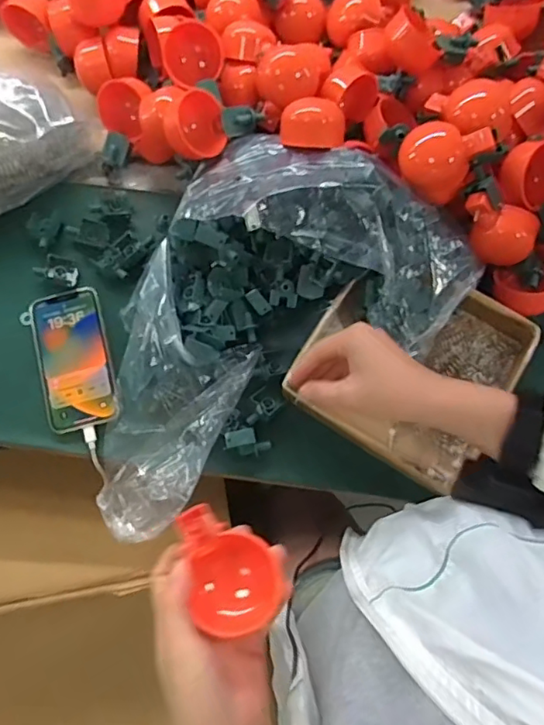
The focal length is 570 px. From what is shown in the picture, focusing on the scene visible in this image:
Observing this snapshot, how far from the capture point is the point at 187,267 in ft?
1.914

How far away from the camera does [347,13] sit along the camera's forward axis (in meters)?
0.638

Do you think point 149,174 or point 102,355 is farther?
point 149,174

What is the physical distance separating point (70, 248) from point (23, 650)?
19.76 inches

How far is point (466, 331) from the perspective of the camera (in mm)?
587

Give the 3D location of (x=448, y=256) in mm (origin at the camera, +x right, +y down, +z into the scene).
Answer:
(165, -99, 533)

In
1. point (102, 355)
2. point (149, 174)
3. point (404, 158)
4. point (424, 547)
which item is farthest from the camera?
point (149, 174)

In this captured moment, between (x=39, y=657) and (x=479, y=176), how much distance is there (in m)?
0.755

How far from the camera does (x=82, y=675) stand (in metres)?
0.729

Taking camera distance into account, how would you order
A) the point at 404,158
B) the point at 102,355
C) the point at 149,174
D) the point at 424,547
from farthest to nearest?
the point at 149,174 → the point at 102,355 → the point at 404,158 → the point at 424,547

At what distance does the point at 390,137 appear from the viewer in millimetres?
576

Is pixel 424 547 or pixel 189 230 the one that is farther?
pixel 189 230

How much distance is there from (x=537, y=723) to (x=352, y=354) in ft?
0.883

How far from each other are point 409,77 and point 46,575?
0.670 meters

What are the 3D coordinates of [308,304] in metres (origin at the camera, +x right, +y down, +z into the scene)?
(0.037, -0.061, 0.589)

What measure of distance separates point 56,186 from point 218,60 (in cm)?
22.4

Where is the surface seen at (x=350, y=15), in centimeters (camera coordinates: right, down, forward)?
(8.8, -38.9, 63.7)

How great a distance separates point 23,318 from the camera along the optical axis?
60.9cm

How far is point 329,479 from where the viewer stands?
0.579m

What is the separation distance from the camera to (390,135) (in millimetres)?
576

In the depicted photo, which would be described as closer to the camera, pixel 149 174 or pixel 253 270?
pixel 253 270

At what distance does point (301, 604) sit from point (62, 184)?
0.525 meters

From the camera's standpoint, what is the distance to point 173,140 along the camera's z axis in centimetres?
55.2
